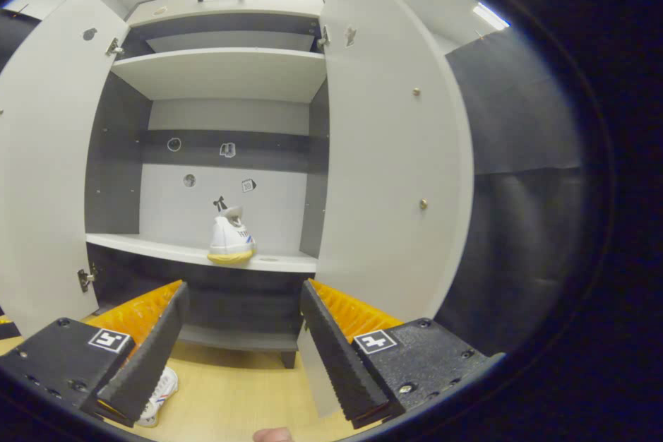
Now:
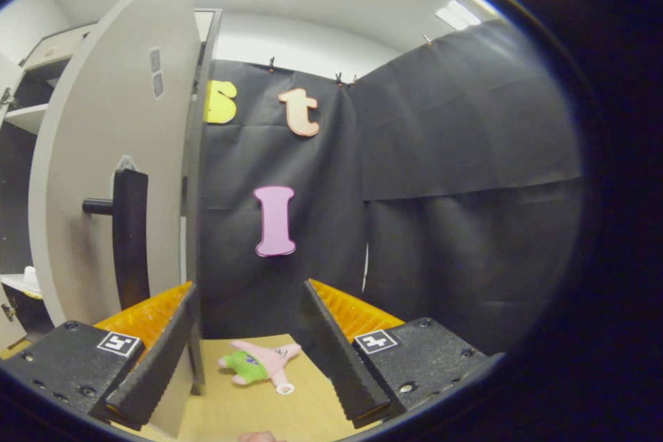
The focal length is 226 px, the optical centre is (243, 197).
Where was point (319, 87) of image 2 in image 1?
hidden
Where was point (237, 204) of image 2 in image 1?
hidden
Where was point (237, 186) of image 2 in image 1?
hidden
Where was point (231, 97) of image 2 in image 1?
hidden
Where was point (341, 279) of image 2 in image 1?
hidden
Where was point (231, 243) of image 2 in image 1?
hidden
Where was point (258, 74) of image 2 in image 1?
hidden
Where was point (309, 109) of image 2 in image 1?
hidden
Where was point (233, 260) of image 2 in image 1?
hidden
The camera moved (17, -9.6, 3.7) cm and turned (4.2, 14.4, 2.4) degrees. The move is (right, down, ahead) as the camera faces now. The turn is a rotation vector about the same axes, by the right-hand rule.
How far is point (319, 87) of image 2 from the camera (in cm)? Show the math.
Match in image 1: hidden, so can't triangulate
Depth by eye ≈ 100.4 cm
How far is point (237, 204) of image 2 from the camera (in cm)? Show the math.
Match in image 1: hidden, so can't triangulate
Depth by eye ≈ 83.4 cm
